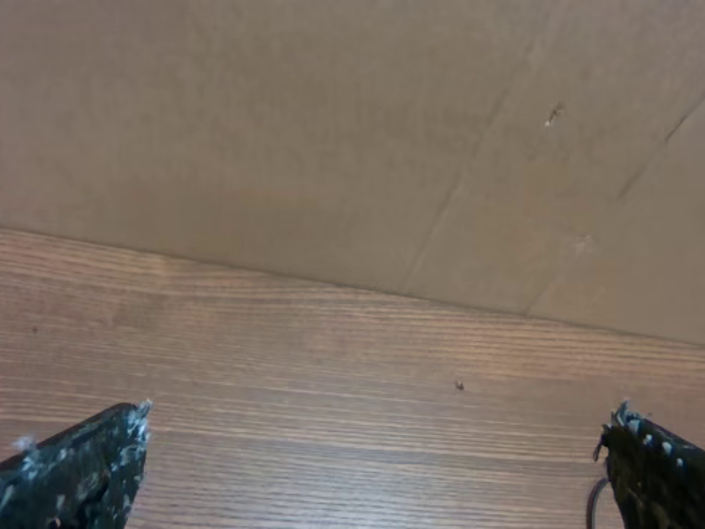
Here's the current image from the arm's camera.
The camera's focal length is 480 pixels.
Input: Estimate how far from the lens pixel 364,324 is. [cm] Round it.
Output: About 47 cm
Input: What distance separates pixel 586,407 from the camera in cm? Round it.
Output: About 46 cm
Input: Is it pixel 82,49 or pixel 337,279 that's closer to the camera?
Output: Pixel 82,49
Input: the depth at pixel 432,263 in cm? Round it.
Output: About 47 cm
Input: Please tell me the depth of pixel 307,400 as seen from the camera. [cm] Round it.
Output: About 40 cm
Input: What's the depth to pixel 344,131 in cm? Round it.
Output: About 37 cm
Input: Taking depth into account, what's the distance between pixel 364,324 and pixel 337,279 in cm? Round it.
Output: About 6 cm
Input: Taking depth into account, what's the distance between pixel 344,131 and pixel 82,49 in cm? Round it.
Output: About 18 cm
